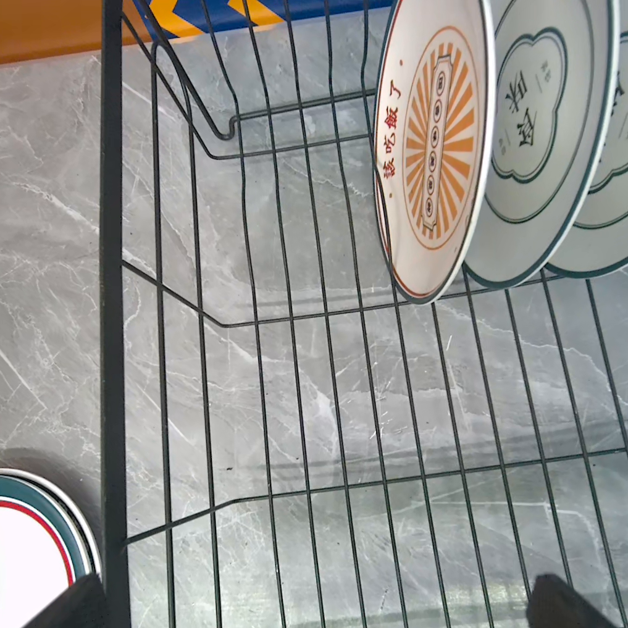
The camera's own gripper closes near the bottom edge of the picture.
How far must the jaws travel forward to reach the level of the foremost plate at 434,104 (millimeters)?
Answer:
205 mm more.
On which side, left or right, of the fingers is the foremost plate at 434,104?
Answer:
It's right for the foremost plate at 434,104.
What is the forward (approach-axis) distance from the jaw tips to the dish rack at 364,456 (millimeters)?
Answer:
Approx. 182 mm.
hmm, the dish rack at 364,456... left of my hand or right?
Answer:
Right, judging by the image.
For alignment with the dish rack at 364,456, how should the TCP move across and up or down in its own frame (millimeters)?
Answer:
The gripper should go 33 mm to the right and 111 mm down.
